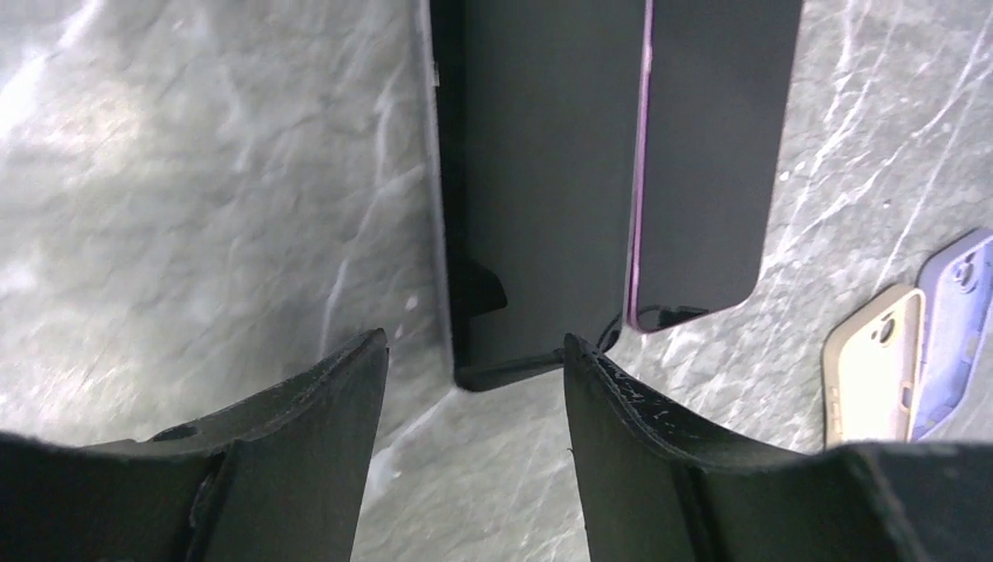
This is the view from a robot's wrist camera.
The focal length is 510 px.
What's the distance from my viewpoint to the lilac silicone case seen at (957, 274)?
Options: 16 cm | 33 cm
33 cm

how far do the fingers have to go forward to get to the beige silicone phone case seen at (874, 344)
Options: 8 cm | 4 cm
8 cm

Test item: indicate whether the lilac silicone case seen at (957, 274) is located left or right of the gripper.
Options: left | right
right

